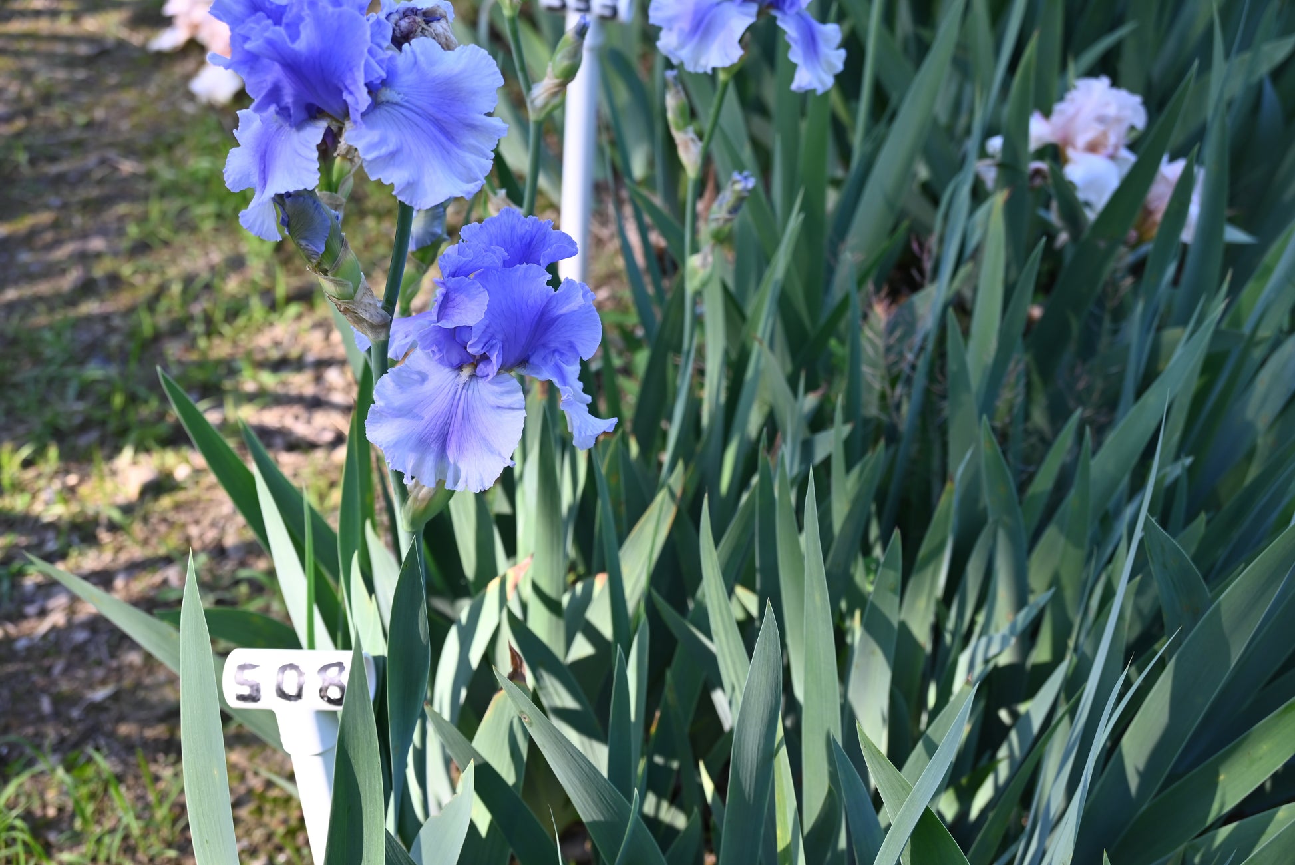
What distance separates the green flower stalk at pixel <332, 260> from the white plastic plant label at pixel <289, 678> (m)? 0.229 m
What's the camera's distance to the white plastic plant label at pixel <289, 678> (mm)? 725 mm
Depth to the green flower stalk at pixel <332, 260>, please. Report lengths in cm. 66.0 cm
